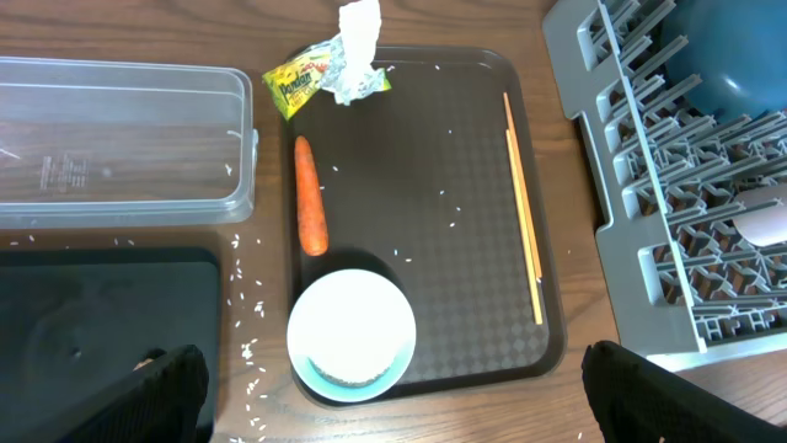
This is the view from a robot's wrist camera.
the white bowl at column 353, row 307 lateral offset from jaws (cm): 4 to the left
forward gap from fingertips along the tool axis to the dark brown serving tray at column 419, row 201 (cm): 36
the orange carrot at column 312, row 228 lateral side relative to the gripper: left
the dark brown serving tray at column 419, row 201 sideways distance from gripper (cm): 3 to the right
forward reach from the fingertips to the orange carrot at column 312, row 228 (cm): 29
